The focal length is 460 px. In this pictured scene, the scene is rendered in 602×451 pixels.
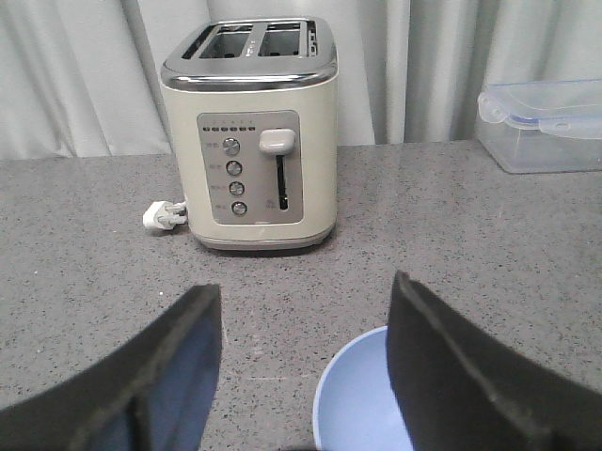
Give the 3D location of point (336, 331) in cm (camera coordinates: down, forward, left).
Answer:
(10.3, 37.4, -2.8)

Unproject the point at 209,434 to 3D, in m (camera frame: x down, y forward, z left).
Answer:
(0.151, 0.306, 0.061)

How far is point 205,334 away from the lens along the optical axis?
10.2cm

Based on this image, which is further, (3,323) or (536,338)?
(3,323)

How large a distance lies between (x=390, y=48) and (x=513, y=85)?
0.17 metres

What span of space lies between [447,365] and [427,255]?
0.38m

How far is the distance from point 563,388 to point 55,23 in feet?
2.20

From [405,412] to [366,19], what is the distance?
22.13 inches

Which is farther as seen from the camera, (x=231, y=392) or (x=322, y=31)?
(x=322, y=31)

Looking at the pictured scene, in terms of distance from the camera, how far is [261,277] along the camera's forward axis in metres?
0.43

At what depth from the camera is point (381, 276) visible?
0.43 m

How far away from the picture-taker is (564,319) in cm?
37.4

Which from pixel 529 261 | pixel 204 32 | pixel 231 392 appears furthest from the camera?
pixel 204 32

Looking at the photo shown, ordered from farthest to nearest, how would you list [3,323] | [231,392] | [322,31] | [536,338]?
[322,31], [3,323], [536,338], [231,392]

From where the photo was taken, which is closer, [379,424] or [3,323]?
[379,424]

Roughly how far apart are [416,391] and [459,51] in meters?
0.60

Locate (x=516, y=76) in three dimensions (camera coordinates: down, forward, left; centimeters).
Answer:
(-17.4, 63.2, -29.2)

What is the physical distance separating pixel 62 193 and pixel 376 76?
0.43 meters

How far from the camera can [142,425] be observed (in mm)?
71

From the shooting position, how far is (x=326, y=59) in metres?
0.39

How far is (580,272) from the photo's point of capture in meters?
0.42

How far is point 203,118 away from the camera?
372mm

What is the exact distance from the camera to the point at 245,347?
364 millimetres
